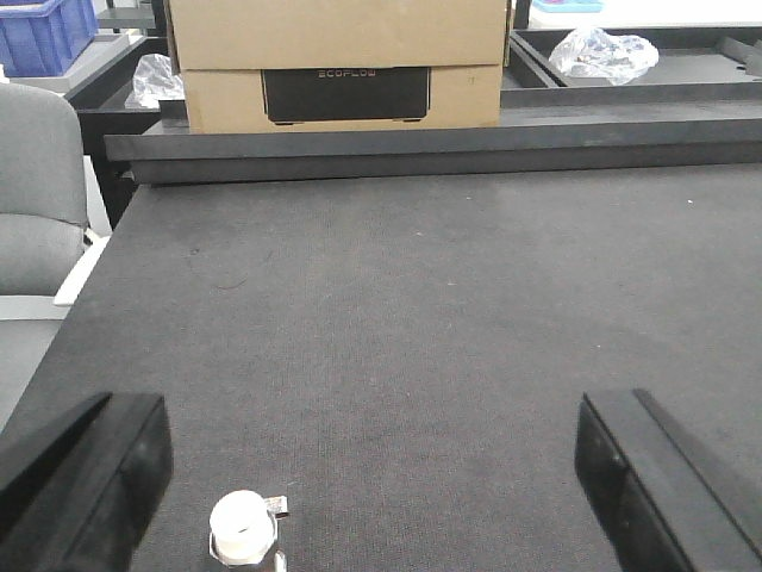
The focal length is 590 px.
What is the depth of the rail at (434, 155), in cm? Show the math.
Actual size ~ 7.0 cm
Edges: (433, 130), (435, 174)
Apparent size = sqrt((435 - 433)**2 + (174 - 130)**2) = 44 px
Distance = focal length * actual size / apparent size = 590 * 7.0 / 44 = 93.9 cm
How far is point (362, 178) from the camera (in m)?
0.906
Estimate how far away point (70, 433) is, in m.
0.094
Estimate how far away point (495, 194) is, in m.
0.861
